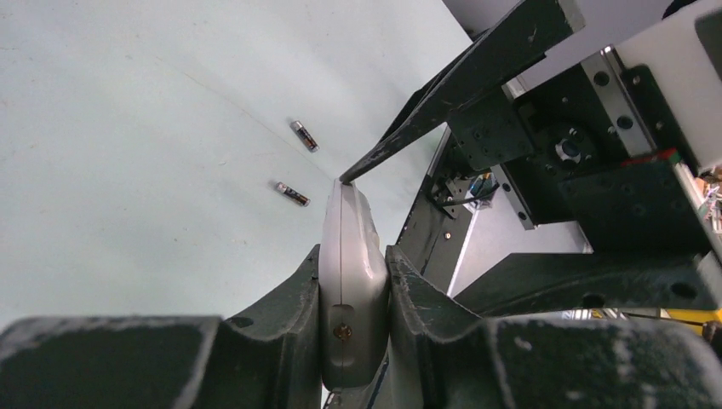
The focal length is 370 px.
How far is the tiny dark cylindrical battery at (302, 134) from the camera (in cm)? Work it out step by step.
Actual size ≈ 4.3 cm
Opposite edges: (293, 122), (316, 151)
Size in the image = √((316 - 293)² + (151 - 122)²) = 37 px
Distance from the camera = focal length × actual size / size in the image = 370 × 4.3 / 37 = 43.0 cm
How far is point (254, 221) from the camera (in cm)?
39.5
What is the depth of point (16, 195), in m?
0.283
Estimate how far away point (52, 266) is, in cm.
29.0
